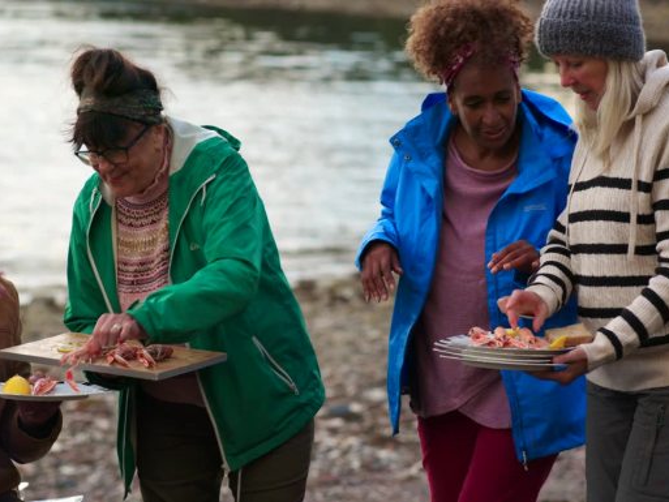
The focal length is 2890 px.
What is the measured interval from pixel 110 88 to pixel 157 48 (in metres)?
61.7

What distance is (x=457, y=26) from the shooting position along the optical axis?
26.2 feet

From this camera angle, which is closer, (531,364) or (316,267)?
(531,364)

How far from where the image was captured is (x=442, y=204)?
8.30m

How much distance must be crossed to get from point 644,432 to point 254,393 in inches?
47.2

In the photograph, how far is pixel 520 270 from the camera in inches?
310

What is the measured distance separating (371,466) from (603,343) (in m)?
7.06

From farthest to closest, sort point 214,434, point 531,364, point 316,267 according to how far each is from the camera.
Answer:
1. point 316,267
2. point 214,434
3. point 531,364

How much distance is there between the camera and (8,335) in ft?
26.0

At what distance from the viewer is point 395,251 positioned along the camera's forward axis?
8448 millimetres

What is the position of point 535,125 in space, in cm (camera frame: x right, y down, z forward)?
(57, -35, 816)

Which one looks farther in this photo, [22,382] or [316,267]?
[316,267]

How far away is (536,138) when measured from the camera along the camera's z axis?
8.09 m

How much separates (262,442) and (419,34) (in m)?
1.25

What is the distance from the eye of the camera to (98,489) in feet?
44.4

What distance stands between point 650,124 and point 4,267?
20.2 m

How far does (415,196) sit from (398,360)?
0.48 meters

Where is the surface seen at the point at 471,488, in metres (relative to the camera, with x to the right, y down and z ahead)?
(0.39, 0.68, 8.31)

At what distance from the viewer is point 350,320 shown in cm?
2042

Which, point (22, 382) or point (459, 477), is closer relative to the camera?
point (22, 382)

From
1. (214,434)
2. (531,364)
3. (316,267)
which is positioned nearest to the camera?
(531,364)

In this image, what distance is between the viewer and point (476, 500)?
8.28 m

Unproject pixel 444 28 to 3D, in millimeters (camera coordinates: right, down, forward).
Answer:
(305, -620, 8051)
